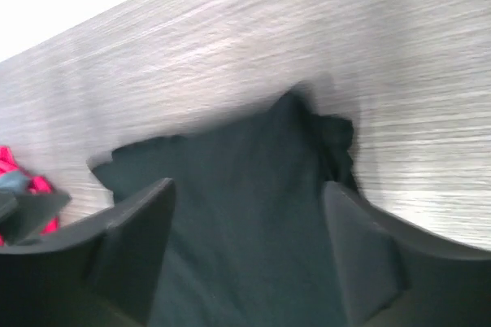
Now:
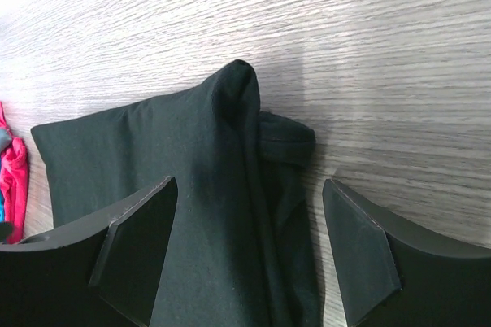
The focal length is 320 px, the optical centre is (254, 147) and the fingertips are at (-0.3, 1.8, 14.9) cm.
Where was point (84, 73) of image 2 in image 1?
[116, 105]
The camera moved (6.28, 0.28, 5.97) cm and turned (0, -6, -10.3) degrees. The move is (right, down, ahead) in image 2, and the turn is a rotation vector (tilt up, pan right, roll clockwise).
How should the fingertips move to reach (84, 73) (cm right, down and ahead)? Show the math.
In image 1: (116, 105)
Lens distortion: small
With the camera's turn undone = (116, 105) rotated by (0, 6, 10.3) degrees = (163, 86)
Disparity in x = 163 − 84 = 79 px
Pixels from centre = 163 − 254 = -91 px
Depth = (focal length × move right − pixels from centre × move ahead) / disparity = (320 × 6.28 − (-91) × 5.97) / 79 = (2009.6 − (-543.27)) / 79 = 2552.87 / 79 = 32.3 cm
Right of the camera ≈ -17.3 cm
Down from the camera ≈ -7.6 cm
From the fingertips = (right, down, depth) − fingertips = (-17.3, -7.6, 32.3) − (-0.3, 1.8, 14.9) = (-17.0, -9.4, 17.4) cm
Would closing now pinch that exact spot? no
